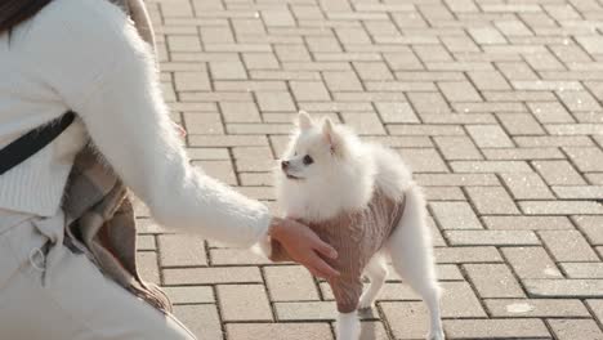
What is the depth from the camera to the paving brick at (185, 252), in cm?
465.6
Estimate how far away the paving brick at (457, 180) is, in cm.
542.6
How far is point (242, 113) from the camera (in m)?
6.133
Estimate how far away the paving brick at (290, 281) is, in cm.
443.4
